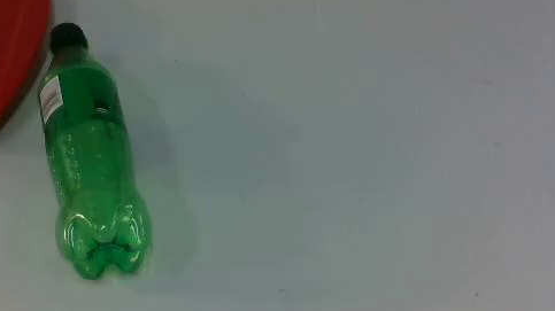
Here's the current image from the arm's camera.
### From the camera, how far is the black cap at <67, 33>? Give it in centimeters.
58cm

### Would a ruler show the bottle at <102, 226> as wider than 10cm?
no

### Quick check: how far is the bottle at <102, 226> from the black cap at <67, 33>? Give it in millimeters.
212mm

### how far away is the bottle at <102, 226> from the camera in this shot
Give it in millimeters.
448mm

